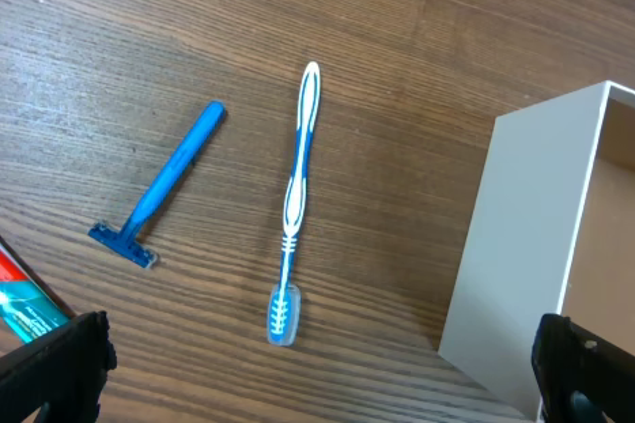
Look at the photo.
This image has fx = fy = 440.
Is the toothbrush located at 283,318 inside 10 cm of the manipulator's finger tips? (yes/no)
no
Please say if the blue razor located at 120,241 is on the left or right of the tool.
Horizontally, the blue razor located at 120,241 is offset from the gripper to the left.
Are the gripper fingertips closer than 16 cm to the toothpaste tube located at 26,308? (yes/no)
no
Given the gripper's current pointing direction, how far ahead of the fingertips is the blue razor located at 120,241? Answer in cm.
The remaining forward travel before the fingers are even with the blue razor located at 120,241 is 15.0 cm.
